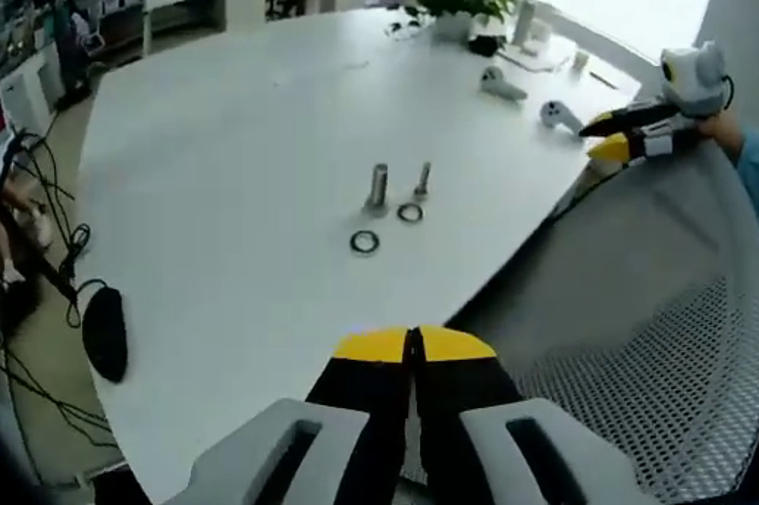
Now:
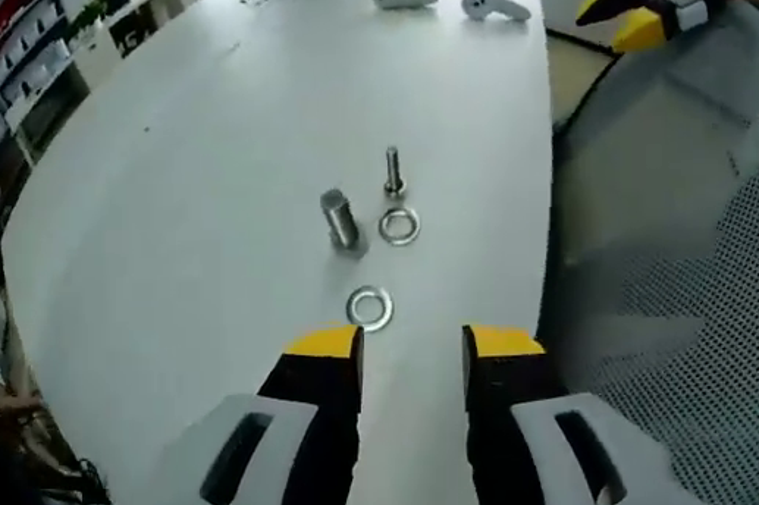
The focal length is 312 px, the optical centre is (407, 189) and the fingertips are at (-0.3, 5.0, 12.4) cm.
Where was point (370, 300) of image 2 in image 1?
[368, 239]
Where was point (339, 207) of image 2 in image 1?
[382, 174]
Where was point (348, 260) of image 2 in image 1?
[368, 214]
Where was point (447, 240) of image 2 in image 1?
[438, 236]
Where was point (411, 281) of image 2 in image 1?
[401, 245]
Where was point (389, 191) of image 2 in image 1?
[416, 192]
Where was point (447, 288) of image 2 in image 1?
[419, 259]
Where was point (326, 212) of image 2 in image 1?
[375, 172]
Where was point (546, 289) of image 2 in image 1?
[480, 293]
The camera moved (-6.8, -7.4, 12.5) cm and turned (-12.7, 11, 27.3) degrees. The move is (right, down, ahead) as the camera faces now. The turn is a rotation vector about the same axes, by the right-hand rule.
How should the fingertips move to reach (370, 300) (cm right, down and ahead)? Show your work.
Match in image 1: (368, 239)
Lens distortion: small
Corrected for the turn = (368, 239) rotated by (12.7, -11, -27.3) degrees = (320, 199)
Shift in y = 199 - 300 = -101 px
Pixels from centre = 199 - 189 = 10 px
Depth = (focal length · move down - pixels from centre · move ahead) / shift = (312 · (-7.4) - 10 · 12.5) / (-101) = (-2308.8 - 125) / (-101) = -2433.8 / (-101) = 24.1 cm
Right of the camera ≈ -3.0 cm
Down from the camera ≈ 9.1 cm
From the fingertips = (right, down, depth) - fingertips = (-3.0, 9.1, 24.1) - (-0.3, 5.0, 12.4) = (-2.7, 4.1, 11.7) cm
Between the fingers? no
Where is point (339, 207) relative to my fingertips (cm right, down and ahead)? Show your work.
Match in image 1: (382, 174)
Lens distortion: small
Corrected for the turn = (382, 174) rotated by (12.7, -11, -27.3) degrees = (299, 132)
Shift in y = 132 - 207 = -75 px
Pixels from centre = 132 - 189 = -57 px
Depth = (focal length · move down - pixels from centre · move ahead) / shift = (312 · (-7.4) - (-57) · 12.5) / (-75) = (-2308.8 - (-712.5)) / (-75) = -1596.3 / (-75) = 21.3 cm
Right of the camera = (x - centre x) · depth / focal length = (339 - 407) · 21.3 / 312 = -4.6 cm
Down from the camera = (y - centre y) · depth / focal length = (207 - 189) · 21.3 / 312 = 1.2 cm
From the fingertips = (right, down, depth) - fingertips = (-4.6, 1.2, 21.3) - (-0.3, 5.0, 12.4) = (-4.3, -3.8, 8.9) cm
Between the fingers? no
